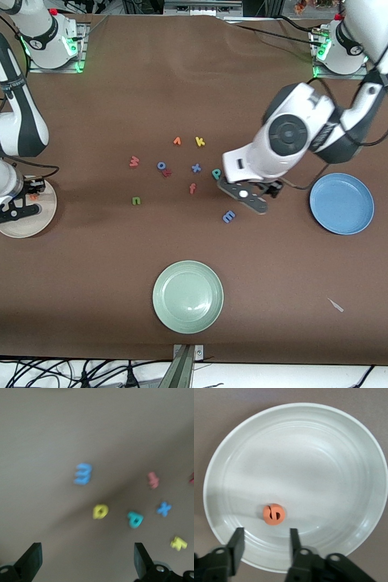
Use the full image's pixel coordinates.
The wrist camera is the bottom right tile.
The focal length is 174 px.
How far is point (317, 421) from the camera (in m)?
0.171
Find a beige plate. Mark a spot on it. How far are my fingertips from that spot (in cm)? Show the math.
Where the fingertips would meet: pixel (267, 538), depth ≈ 16.4 cm
Beige plate: pixel (368, 452), depth ≈ 18.0 cm
Forward = object depth - fingertip depth = 18.0 - 16.4 = 1.6 cm
Right of the fingertips ≈ 10.4 cm
Down from the fingertips ≈ -8.4 cm
Distance = sqrt(forward^2 + right^2 + down^2) = sqrt(1.6^2 + 10.4^2 + (-8.4)^2) = 13.5 cm
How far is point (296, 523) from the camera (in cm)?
21.8
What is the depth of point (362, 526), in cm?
21.1
